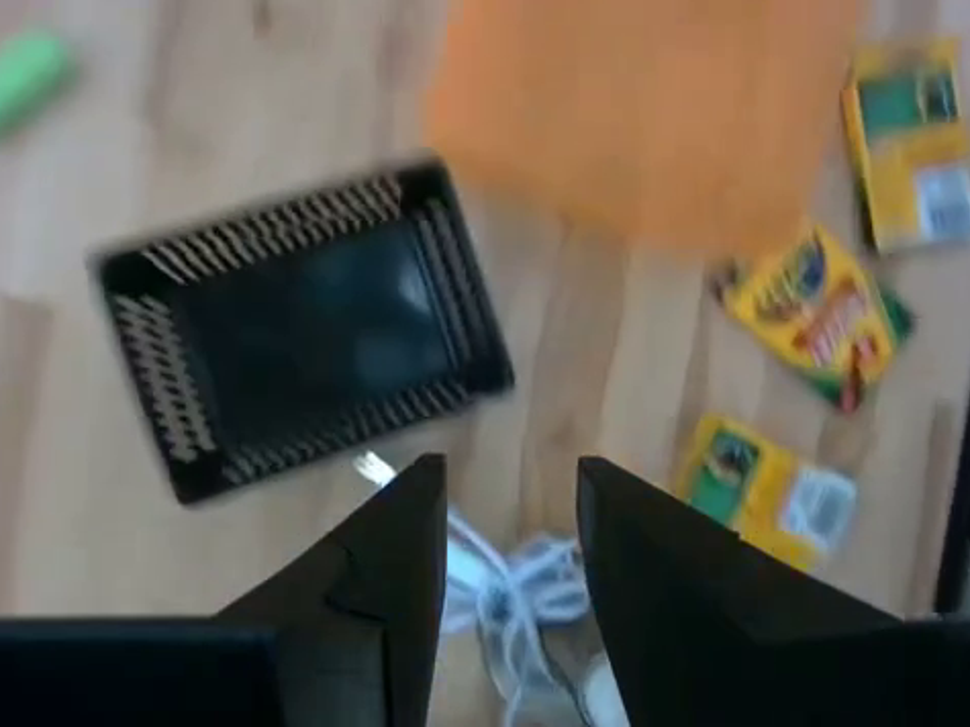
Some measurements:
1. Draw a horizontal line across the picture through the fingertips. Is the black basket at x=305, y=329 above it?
Yes.
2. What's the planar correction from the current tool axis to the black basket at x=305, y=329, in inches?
It's 3.3 inches left and 1.6 inches down in the gripper's frame.
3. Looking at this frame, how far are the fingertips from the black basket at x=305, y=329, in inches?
That's about 9.3 inches.
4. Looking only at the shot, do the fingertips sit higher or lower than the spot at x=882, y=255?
In the shot, the fingertips appear lower than the spot at x=882, y=255.
